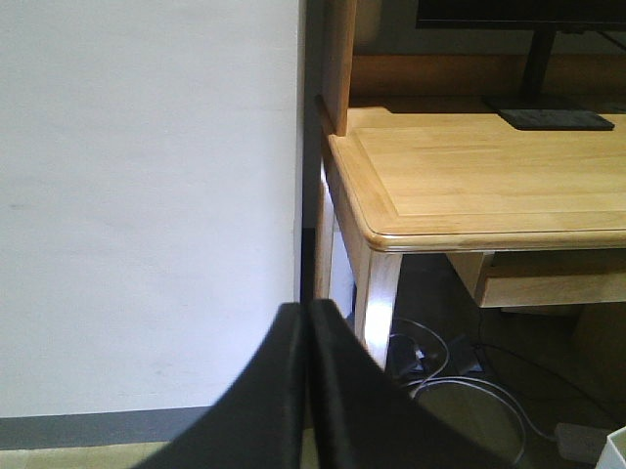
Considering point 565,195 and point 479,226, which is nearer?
point 479,226

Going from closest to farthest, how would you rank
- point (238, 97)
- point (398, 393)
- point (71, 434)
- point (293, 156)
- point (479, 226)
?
1. point (398, 393)
2. point (479, 226)
3. point (238, 97)
4. point (293, 156)
5. point (71, 434)

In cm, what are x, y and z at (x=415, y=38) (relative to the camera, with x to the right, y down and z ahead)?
(22.0, -34.4, 95.8)

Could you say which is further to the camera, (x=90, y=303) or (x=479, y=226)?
(x=90, y=303)

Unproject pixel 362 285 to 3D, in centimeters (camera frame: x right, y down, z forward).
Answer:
(7.3, 8.9, 59.8)

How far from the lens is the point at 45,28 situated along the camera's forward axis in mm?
653

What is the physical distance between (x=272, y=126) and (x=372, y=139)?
0.158m

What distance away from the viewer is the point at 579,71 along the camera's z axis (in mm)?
991

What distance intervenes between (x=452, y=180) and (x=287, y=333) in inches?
23.04

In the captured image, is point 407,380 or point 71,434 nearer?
point 71,434

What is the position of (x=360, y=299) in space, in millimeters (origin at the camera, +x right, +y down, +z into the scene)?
(72, 108, 611)

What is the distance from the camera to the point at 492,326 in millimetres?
1475

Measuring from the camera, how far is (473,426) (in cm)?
118.7

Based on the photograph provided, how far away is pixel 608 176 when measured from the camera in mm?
665

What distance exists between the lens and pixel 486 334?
1446 millimetres

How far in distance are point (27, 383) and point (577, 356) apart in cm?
138.6

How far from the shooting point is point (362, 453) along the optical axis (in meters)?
0.060

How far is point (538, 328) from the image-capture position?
1474 mm

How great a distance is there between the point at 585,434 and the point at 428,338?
0.430 m

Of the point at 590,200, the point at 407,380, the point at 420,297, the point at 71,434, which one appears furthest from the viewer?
the point at 420,297

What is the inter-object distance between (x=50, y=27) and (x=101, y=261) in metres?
0.381

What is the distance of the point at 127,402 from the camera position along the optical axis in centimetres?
100.6

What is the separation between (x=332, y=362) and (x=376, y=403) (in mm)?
15
